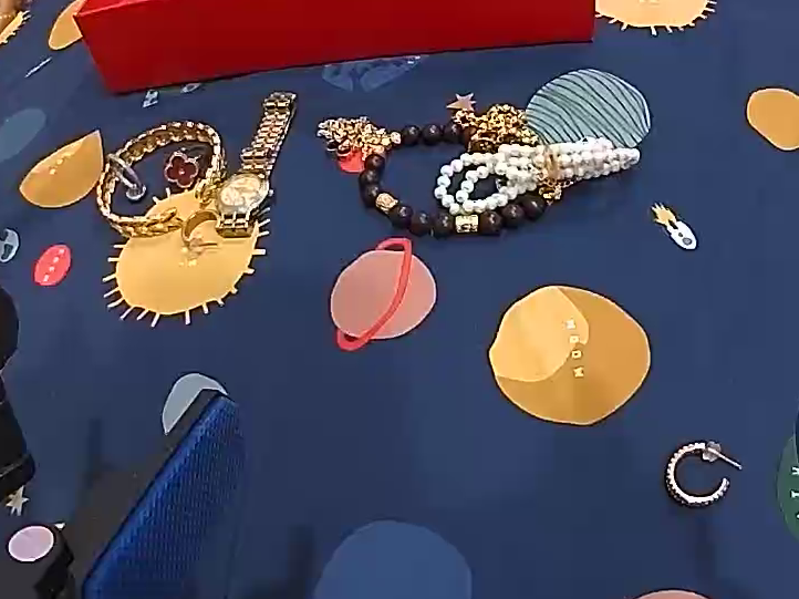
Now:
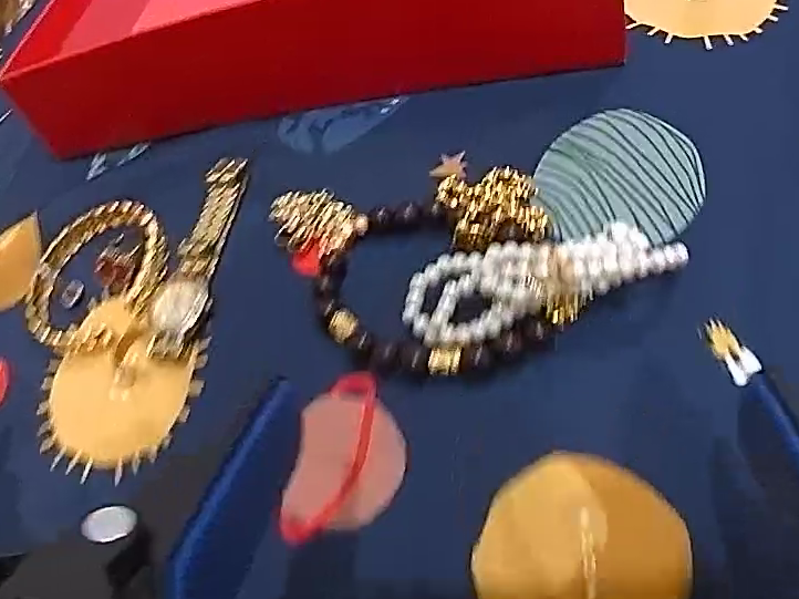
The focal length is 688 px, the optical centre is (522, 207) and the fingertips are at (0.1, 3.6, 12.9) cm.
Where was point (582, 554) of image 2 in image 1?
[570, 349]
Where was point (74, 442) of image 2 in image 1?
[142, 299]
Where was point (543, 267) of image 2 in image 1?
[540, 158]
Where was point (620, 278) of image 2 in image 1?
[594, 166]
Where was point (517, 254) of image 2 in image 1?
[520, 150]
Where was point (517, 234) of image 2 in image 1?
[518, 142]
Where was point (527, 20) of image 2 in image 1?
[522, 1]
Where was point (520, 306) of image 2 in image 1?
[523, 185]
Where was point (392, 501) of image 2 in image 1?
[426, 318]
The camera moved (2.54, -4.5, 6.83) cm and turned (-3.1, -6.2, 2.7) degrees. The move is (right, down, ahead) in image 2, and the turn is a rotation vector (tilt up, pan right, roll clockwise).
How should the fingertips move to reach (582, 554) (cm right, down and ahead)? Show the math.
In image 1: (570, 349)
Lens distortion: too large to triangulate
Depth: about 13.5 cm
Right of the camera: about 1.3 cm
Down from the camera: about 7.5 cm
Offset = (right, down, depth) - fingertips = (1.3, 7.5, 13.5) - (0.1, 3.6, 12.9) = (1.2, 3.9, 0.6) cm
Between the fingers? no
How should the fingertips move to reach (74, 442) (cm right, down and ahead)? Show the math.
In image 1: (142, 299)
Lens distortion: too large to triangulate
Depth: about 16.9 cm
Right of the camera: about -13.7 cm
Down from the camera: about 7.2 cm
Offset = (right, down, depth) - fingertips = (-13.7, 7.2, 16.9) - (0.1, 3.6, 12.9) = (-13.8, 3.6, 4.0) cm
Between the fingers? no
